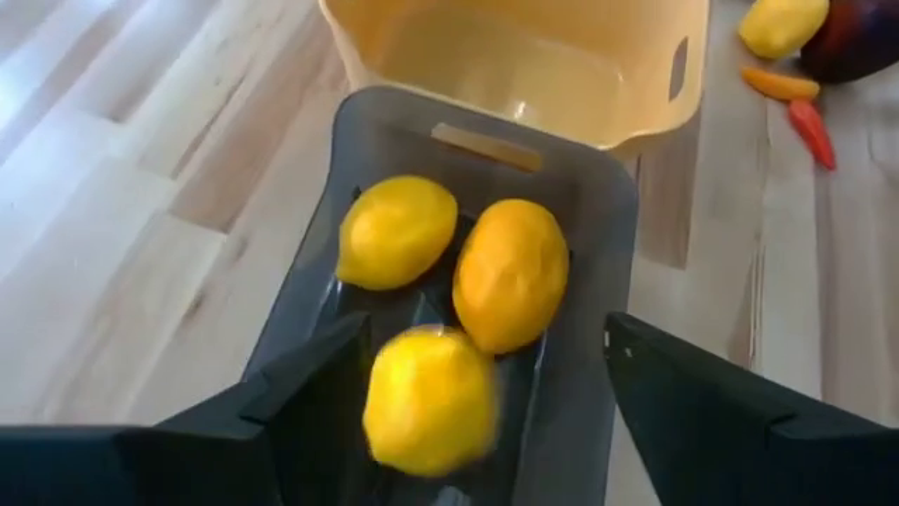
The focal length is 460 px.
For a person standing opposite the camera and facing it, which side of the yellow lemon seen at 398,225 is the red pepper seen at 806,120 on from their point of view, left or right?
Left
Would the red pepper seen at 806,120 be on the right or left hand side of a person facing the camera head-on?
Left
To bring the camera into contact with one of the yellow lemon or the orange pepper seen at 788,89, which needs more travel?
The orange pepper
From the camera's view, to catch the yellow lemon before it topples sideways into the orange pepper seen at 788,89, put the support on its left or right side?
Right
